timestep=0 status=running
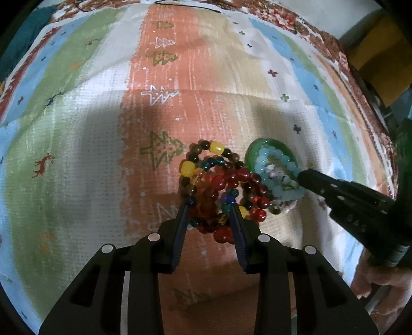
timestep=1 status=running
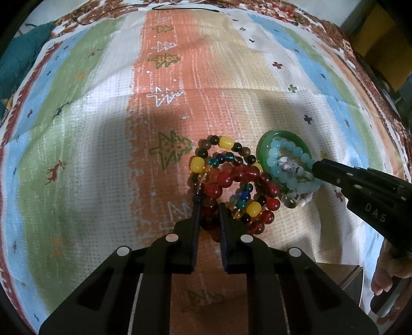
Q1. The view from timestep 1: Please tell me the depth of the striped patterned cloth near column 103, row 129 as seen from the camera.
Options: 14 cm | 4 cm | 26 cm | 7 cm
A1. 14 cm

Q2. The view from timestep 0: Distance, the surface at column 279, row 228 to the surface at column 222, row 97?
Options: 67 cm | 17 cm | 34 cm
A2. 17 cm

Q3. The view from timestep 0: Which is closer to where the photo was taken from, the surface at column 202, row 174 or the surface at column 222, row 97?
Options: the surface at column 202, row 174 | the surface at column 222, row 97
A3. the surface at column 202, row 174

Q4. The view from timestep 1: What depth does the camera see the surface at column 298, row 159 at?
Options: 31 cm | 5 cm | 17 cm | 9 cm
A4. 17 cm

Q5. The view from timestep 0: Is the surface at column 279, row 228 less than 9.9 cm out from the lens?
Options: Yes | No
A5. No

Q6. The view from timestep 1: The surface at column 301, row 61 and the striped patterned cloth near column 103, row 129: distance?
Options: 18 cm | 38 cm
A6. 38 cm

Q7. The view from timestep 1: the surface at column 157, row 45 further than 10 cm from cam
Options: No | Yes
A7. Yes

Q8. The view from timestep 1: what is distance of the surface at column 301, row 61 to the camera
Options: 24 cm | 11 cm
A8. 24 cm

